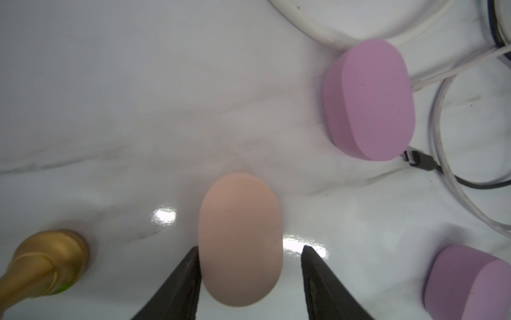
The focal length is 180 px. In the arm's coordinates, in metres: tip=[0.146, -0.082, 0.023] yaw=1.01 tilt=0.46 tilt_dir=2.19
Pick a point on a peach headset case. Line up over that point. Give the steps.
Peach headset case: at (240, 243)
Going straight down, the gripper lands at: (253, 257)
Offset right in the picture: about -0.009 m
Offset up in the picture: about 0.014 m
Picture right, in the arm's axes = (cos(yaw), sin(yaw)) = (cos(1.01), sin(1.01)) = (0.532, 0.847)
Picture up, in the arm's axes = (-sin(yaw), cos(yaw)) = (-0.847, 0.532)
Move = offset right * picture right + offset up * picture up = -0.009 * (0.532, 0.847) + 0.014 * (-0.847, 0.532) = (-0.017, 0.000) m
New position = tip + move = (0.146, -0.082) + (-0.017, 0.000) = (0.129, -0.082) m
Distance to move = sqrt((-0.017)^2 + 0.000^2) = 0.017 m
Lined up already (within 0.02 m)? 0.017 < 0.02, so yes
